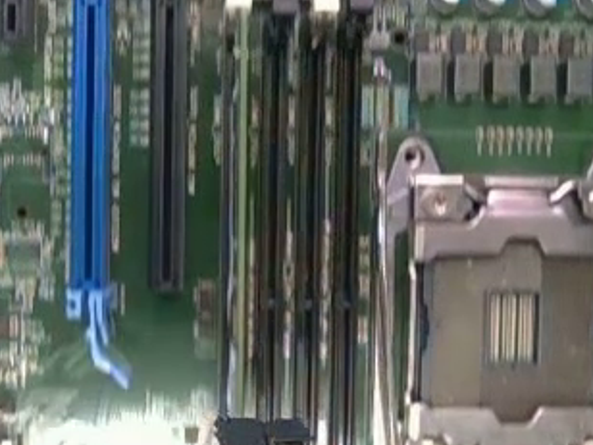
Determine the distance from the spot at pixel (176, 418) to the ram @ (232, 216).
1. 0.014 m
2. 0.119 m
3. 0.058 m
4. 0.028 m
3. 0.058 m
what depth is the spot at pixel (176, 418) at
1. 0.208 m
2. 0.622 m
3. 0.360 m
1. 0.208 m
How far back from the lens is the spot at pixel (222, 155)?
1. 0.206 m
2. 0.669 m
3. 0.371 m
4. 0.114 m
1. 0.206 m
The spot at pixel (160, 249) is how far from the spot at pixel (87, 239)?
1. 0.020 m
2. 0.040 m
1. 0.020 m
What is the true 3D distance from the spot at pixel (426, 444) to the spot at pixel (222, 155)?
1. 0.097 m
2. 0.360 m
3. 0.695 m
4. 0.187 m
1. 0.097 m
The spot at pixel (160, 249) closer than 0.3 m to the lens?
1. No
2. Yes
2. Yes
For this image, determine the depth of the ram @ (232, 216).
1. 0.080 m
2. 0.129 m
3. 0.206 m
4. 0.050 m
3. 0.206 m
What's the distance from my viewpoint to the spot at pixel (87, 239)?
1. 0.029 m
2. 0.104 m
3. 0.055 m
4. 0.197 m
4. 0.197 m
